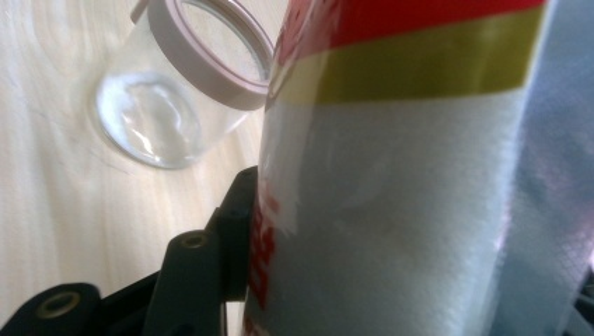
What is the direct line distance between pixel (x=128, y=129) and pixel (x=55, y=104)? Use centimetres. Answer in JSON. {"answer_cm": 3.9}
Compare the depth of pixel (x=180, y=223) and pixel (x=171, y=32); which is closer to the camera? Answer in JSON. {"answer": "pixel (x=171, y=32)"}
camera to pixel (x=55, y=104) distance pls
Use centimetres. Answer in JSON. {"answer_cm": 17.1}
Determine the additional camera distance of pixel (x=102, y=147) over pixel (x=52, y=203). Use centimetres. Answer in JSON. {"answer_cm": 3.1}
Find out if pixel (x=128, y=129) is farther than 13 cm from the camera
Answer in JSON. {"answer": true}
